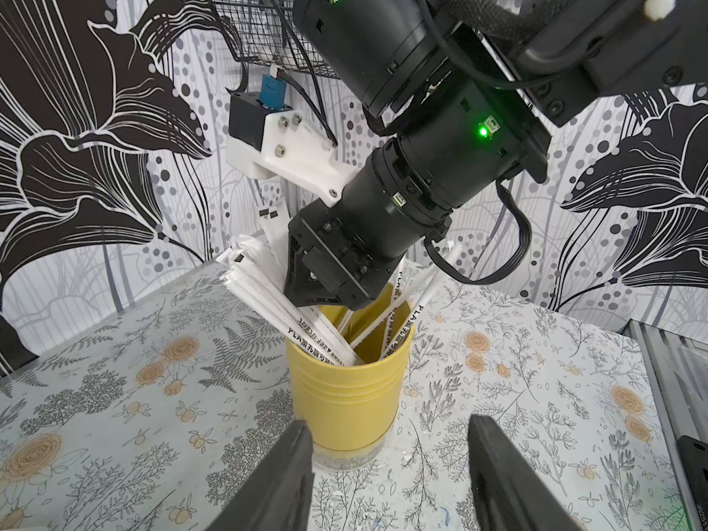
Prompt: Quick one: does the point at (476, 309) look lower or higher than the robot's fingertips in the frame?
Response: Higher.

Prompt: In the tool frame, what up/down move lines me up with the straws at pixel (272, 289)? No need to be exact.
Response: 40 mm down.

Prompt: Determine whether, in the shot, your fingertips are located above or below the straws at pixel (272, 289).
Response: Below.

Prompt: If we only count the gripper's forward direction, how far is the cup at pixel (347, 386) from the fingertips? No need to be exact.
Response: 111 mm.

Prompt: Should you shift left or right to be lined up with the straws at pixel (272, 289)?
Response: Left.

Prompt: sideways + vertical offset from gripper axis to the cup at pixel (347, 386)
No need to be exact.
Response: 30 mm to the left / 109 mm down.

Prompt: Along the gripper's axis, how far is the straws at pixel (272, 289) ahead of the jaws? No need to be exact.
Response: 132 mm.

